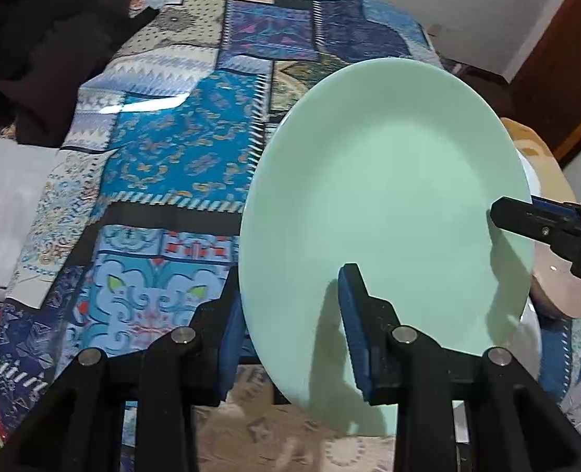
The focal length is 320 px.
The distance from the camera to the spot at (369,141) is 13.4 cm.
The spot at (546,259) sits 33.2 cm from the camera.
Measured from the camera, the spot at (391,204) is 14.3 cm away.
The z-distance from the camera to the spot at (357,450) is 20.4 cm.
